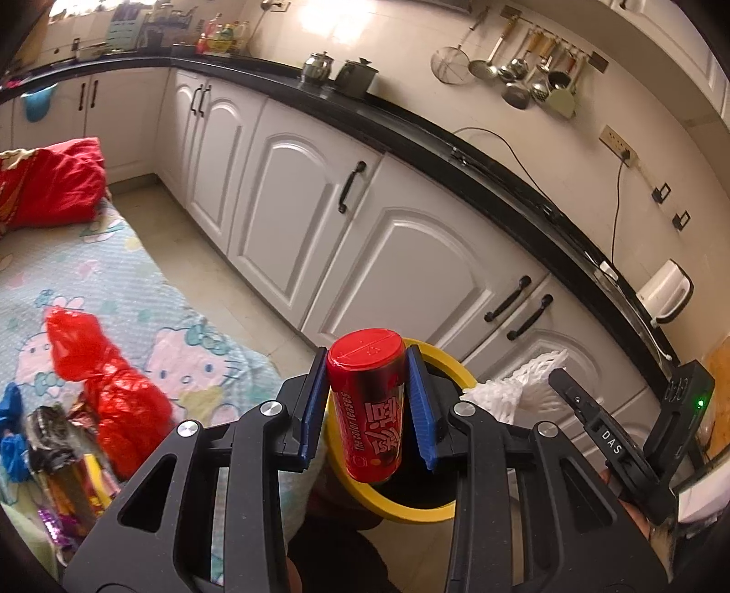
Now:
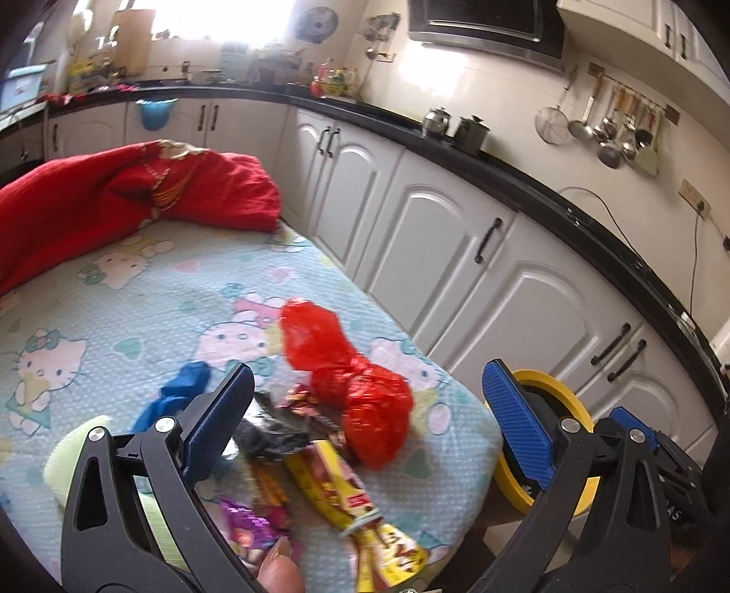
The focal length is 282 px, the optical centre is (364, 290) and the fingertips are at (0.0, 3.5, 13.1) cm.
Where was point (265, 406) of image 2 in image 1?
[50, 420]
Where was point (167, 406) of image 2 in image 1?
out of view
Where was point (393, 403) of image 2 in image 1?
[130, 419]
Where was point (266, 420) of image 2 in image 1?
[43, 436]
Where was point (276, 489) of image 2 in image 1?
[64, 499]
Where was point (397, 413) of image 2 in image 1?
[137, 428]
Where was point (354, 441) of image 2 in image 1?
[109, 456]
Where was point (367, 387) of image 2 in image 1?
[109, 400]
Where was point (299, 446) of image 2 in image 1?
[64, 461]
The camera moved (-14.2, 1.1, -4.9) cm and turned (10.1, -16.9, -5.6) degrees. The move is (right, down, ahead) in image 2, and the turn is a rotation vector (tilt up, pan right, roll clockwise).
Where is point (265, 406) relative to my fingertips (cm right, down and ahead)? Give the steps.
Same point in image 1: (50, 420)
Lens distortion: too large to triangulate
Depth by eye: about 18.5 cm
Right of the camera: about -7.3 cm
Down from the camera: about 8.5 cm
Offset = (right, down, depth) - fingertips = (-7.3, 8.5, 18.5) - (0.0, 3.5, 13.1) = (-7.3, 5.0, 5.4) cm
Between the fingers? no
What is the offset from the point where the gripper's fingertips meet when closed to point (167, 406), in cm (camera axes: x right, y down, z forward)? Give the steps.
Same point in image 1: out of view, so can't triangulate
Depth by eye: about 14.4 cm
Right of the camera: about -13.3 cm
Down from the camera: about 7.8 cm
Offset = (right, down, depth) - fingertips = (-13.3, 7.8, 14.4) - (0.0, 3.5, 13.1) = (-13.3, 4.3, 1.3) cm
Between the fingers? no
